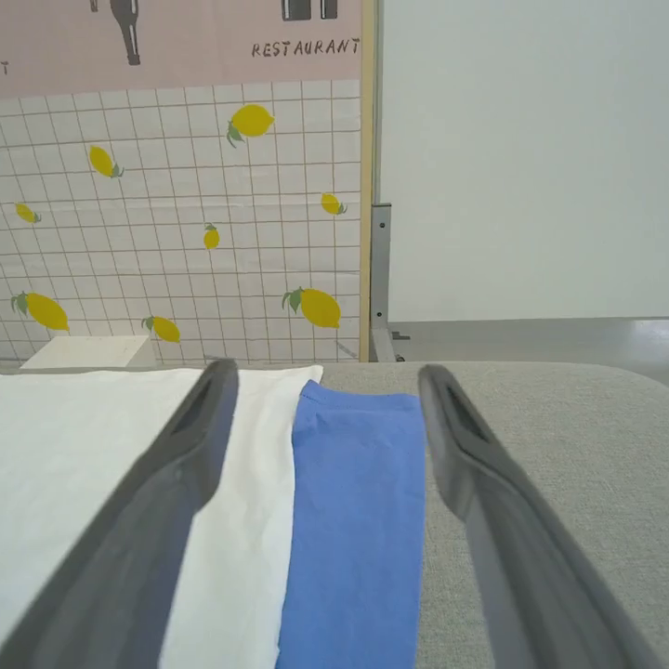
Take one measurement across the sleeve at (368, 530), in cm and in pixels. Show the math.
True span ≈ 7.6 cm
Opposite edges: (293, 525), (424, 534)
Span in the image = √((424 − 293)² + (534 − 525)²) = 131 px
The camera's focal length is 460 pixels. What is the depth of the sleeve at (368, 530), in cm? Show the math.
Depth = focal length × true span ÷ span in the image = 460 × 7.6 ÷ 131 = 26.7 cm
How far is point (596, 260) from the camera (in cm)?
103.0
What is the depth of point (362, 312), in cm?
94.0
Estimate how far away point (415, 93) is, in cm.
89.3
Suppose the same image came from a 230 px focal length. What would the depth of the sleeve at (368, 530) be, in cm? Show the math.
Depth = focal length × true span ÷ span in the image = 230 × 7.6 ÷ 131 = 13.3 cm
